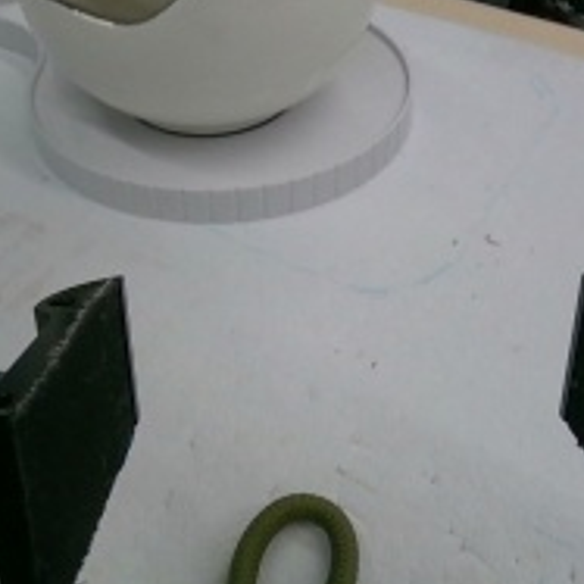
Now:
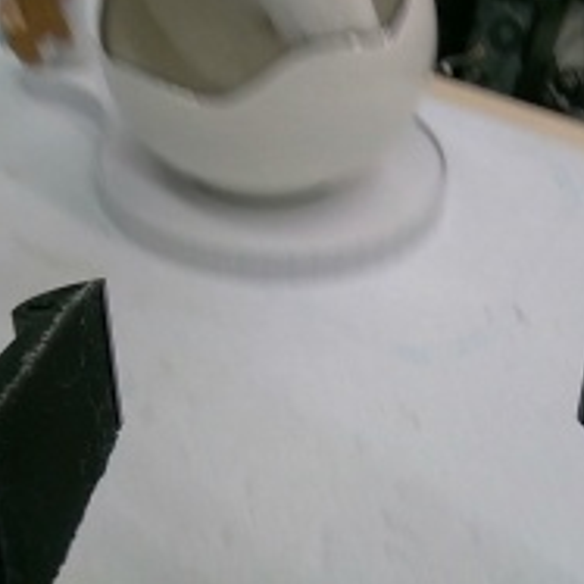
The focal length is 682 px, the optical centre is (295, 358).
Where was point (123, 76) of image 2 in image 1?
[37, 5]
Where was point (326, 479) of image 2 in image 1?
[277, 433]
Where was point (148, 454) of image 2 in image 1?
hidden
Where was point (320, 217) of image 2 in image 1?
[271, 148]
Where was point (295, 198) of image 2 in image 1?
[244, 129]
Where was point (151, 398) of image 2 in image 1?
hidden
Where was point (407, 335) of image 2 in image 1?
[367, 272]
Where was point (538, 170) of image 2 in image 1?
[515, 80]
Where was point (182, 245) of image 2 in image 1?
[124, 189]
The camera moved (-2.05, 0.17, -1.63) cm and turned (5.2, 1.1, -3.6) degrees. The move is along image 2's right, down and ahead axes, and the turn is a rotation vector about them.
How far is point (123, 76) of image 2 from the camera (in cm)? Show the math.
Same point in image 1: (37, 5)
Lens distortion: small
Corrected for the turn = (37, 5) rotated by (-5.2, -1.1, 3.6) degrees = (53, 63)
Shift in x = 53 - 123 = -70 px
Pixels from centre = 53 - 295 = -242 px
Depth = (focal length · move right - pixels from centre · move ahead) / shift = (682 · (-2.05) - (-242) · (-1.63)) / (-70) = (-1398.1 - 394.46) / (-70) = -1792.56 / (-70) = 25.6 cm
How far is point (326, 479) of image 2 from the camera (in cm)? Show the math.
Same point in image 1: (277, 433)
Lens distortion: small
Corrected for the turn = (277, 433) rotated by (-5.2, -1.1, 3.6) degrees = (257, 495)
Shift in x = 257 - 326 = -69 px
Pixels from centre = 257 - 295 = -38 px
Depth = (focal length · move right - pixels from centre · move ahead) / shift = (682 · (-2.05) - (-38) · (-1.63)) / (-69) = (-1398.1 - 61.94) / (-69) = -1460.04 / (-69) = 21.2 cm
